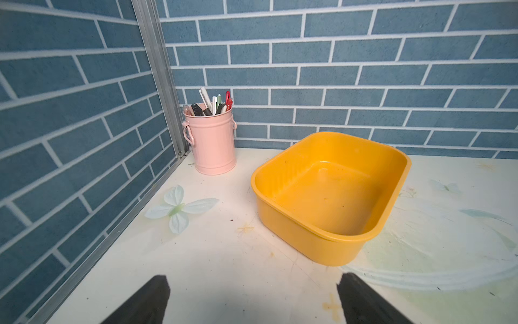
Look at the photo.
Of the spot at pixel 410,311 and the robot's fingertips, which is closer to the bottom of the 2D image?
The spot at pixel 410,311 is closer to the bottom edge than the robot's fingertips.

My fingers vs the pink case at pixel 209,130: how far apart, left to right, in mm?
I'd say 82 mm to the left.

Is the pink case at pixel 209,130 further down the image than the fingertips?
No.

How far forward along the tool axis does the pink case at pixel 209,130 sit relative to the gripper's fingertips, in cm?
That'd be 27.4 cm.

